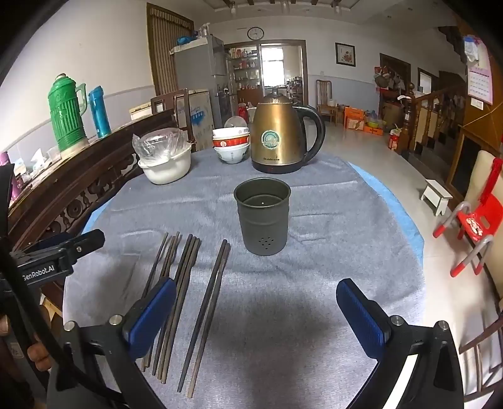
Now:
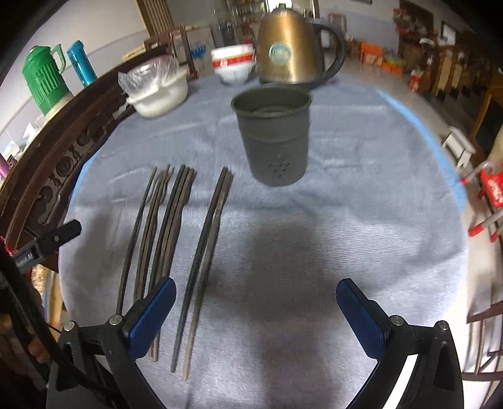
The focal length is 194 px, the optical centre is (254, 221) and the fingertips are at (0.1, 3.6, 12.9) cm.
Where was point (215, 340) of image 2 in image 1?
[216, 365]
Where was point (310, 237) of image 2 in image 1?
[288, 292]
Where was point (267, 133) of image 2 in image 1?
[257, 218]
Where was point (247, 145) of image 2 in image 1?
[243, 226]
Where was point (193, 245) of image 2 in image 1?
[200, 297]
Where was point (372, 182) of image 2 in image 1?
[338, 248]
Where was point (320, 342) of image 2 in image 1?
[299, 365]
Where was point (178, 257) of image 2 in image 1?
[187, 305]
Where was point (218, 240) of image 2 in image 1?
[219, 294]
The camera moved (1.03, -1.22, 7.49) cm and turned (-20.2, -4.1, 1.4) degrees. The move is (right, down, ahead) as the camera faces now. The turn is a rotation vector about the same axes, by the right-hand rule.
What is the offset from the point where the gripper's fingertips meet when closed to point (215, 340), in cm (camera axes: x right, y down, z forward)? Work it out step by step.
Match in image 1: (216, 365)
Lens distortion: too large to triangulate
Estimated depth ≈ 15.1 cm
Right of the camera ≈ -3.6 cm
Down from the camera ≈ 10.9 cm
From the fingertips = (right, down, depth) - fingertips = (-3.6, 10.9, 15.1) - (0.1, 3.6, 12.9) = (-3.7, 7.3, 2.2) cm
Would the fingertips close on that exact spot? no
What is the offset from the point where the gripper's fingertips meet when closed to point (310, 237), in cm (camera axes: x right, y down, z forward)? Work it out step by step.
Match in image 1: (288, 292)
Lens distortion: too large to triangulate
Estimated depth ≈ 18.6 cm
Right of the camera = (x - centre x) × depth / focal length = (310 - 254) × 18.6 / 194 = 5.4 cm
Down from the camera = (y - centre y) × depth / focal length = (237 - 221) × 18.6 / 194 = 1.5 cm
From the fingertips = (right, down, depth) - fingertips = (5.4, 1.5, 18.6) - (0.1, 3.6, 12.9) = (5.3, -2.1, 5.7) cm
Would the fingertips close on that exact spot? no
